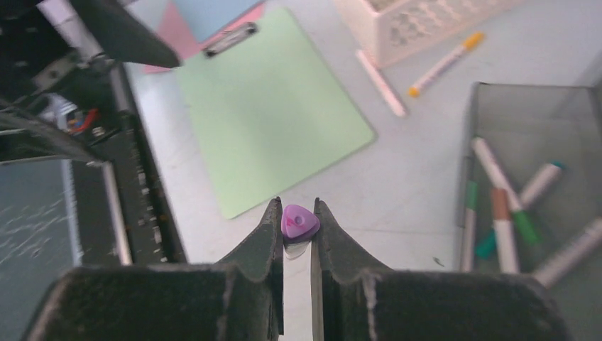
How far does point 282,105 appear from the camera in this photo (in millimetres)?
437

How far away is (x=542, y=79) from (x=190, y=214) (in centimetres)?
46.3

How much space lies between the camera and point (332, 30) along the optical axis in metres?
0.47

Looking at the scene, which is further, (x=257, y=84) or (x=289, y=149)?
(x=257, y=84)

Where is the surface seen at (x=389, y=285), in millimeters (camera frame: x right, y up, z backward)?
(9, -12, -32)

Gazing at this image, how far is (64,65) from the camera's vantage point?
232 millimetres

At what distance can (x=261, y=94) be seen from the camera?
45.5cm

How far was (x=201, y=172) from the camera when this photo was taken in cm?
42.8

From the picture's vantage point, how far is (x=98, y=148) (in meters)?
0.50

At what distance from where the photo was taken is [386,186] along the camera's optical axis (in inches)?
13.90

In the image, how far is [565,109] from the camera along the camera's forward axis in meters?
0.32

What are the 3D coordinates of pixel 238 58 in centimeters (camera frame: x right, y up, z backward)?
(-10.7, 18.3, -49.8)

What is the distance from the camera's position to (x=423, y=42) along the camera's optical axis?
1.325ft

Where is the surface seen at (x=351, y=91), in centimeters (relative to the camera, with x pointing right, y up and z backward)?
(6.5, 10.7, -41.6)

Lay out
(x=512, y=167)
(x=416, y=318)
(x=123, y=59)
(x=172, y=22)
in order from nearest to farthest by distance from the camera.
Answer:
(x=416, y=318) < (x=123, y=59) < (x=512, y=167) < (x=172, y=22)

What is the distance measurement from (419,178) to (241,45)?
0.36 m

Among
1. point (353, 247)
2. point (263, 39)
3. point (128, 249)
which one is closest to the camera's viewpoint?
point (353, 247)

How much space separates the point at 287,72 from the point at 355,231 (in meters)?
0.26

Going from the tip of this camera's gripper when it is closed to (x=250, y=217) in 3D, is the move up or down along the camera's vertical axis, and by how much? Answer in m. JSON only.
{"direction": "down", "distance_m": 0.042}

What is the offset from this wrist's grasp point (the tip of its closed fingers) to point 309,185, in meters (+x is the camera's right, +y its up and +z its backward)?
(0.008, -0.001, -0.229)

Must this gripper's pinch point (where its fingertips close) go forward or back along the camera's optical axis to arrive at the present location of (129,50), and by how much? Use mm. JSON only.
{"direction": "forward", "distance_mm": 81}

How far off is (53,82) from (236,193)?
223 mm

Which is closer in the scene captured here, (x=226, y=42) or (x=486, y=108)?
(x=486, y=108)

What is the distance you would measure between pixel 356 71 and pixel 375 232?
8.90 inches

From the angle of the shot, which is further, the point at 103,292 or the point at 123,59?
the point at 123,59

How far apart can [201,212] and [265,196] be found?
0.09 metres

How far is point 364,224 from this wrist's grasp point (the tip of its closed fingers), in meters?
0.21
